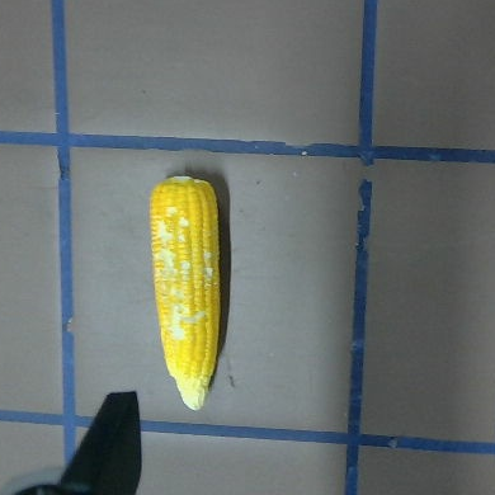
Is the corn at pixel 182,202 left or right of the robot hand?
left
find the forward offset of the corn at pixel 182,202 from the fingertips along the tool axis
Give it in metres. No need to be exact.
0.28 m
